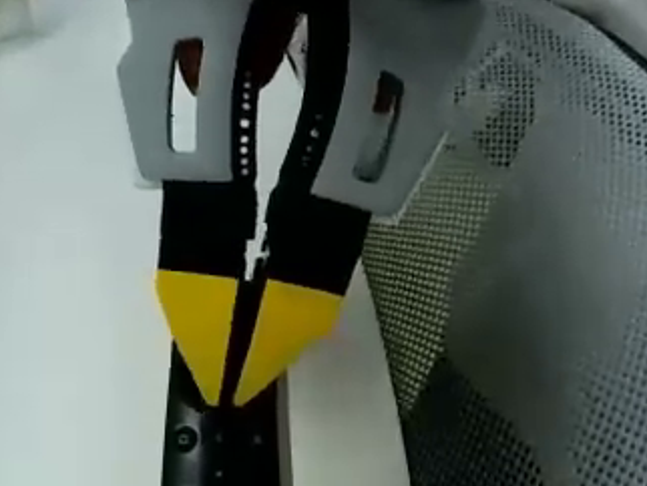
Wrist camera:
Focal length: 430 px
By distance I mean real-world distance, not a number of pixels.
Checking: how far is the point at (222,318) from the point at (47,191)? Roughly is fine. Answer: 18 centimeters
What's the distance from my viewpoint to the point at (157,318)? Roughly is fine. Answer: 17 centimeters
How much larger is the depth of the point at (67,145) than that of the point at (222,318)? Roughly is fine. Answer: 14 centimeters
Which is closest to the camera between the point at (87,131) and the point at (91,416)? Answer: the point at (91,416)
